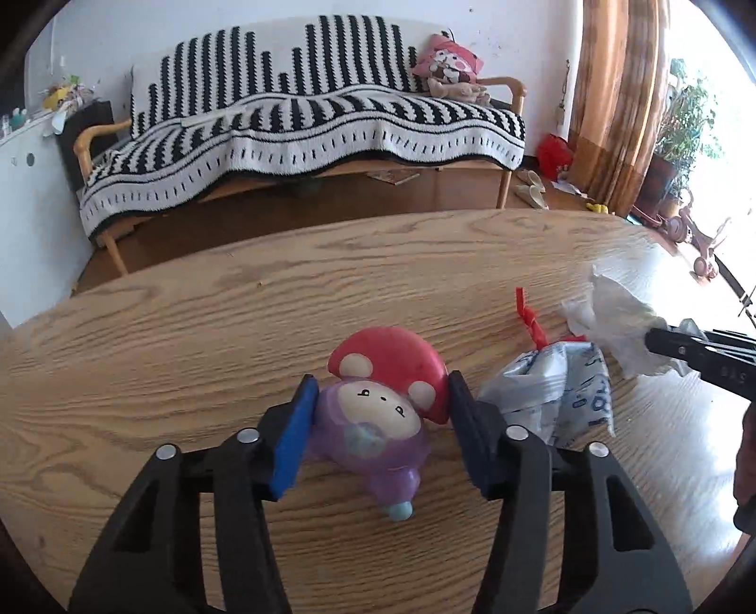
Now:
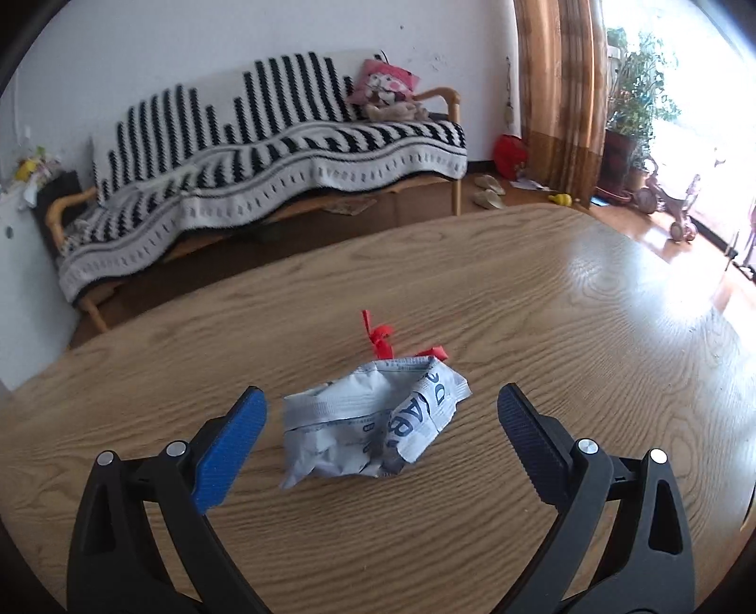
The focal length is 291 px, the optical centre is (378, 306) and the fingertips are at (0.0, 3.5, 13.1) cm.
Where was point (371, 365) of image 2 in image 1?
[559, 346]
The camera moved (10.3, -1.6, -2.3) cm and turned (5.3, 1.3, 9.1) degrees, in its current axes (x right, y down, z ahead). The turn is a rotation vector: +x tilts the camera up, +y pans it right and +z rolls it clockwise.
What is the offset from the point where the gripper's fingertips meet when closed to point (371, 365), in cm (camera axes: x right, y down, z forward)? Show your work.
In image 1: (559, 346)
Lens distortion: too large to triangulate
Depth by eye ≈ 15.6 cm
Right of the camera = (x - centre x) · depth / focal length = (371 - 378) · 15.6 / 291 = -0.4 cm
Down from the camera = (y - centre y) · depth / focal length = (365 - 306) · 15.6 / 291 = 3.2 cm
Offset = (right, down, depth) - fingertips = (-0.4, 3.2, 15.6) - (0.0, 3.5, 13.1) = (-0.4, -0.3, 2.5) cm
If I closed now, would that point be between the fingertips? no
